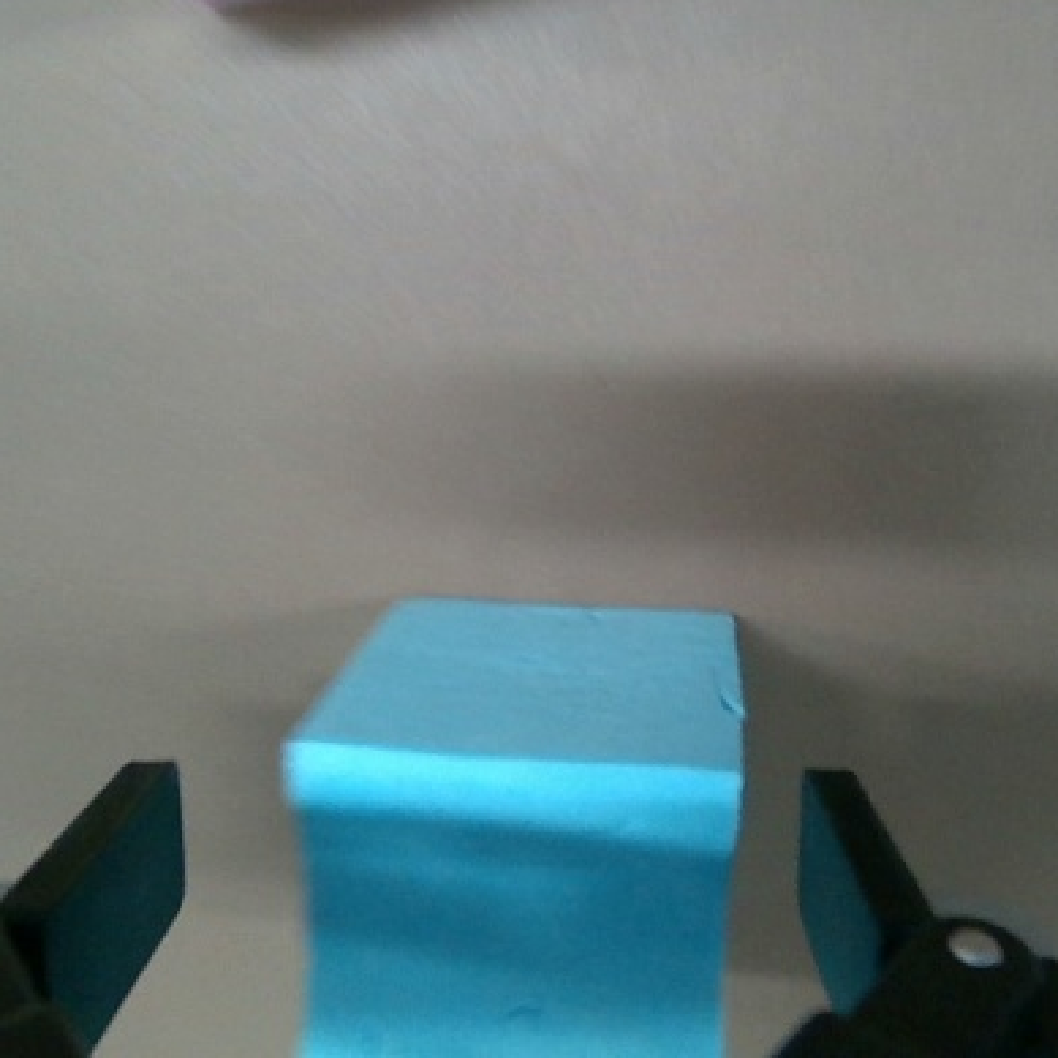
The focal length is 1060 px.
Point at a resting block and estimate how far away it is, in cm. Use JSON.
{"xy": [518, 773], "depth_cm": 14.6}
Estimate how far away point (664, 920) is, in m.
0.147
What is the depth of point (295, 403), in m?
0.208
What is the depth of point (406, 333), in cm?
20.3
